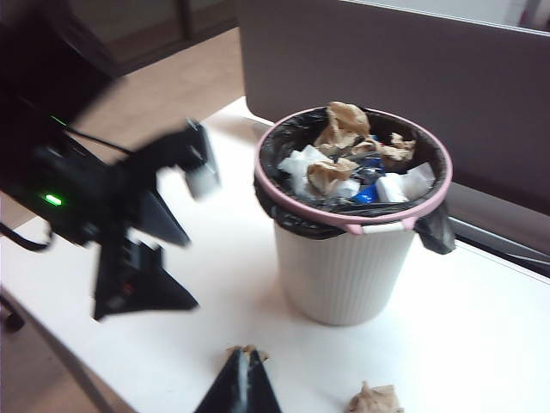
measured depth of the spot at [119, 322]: 0.62 meters
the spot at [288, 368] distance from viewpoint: 0.56 meters
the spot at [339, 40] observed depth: 0.79 meters
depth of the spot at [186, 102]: 2.80 meters
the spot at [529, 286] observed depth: 0.66 meters
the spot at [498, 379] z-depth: 0.55 meters
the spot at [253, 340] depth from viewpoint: 0.59 meters
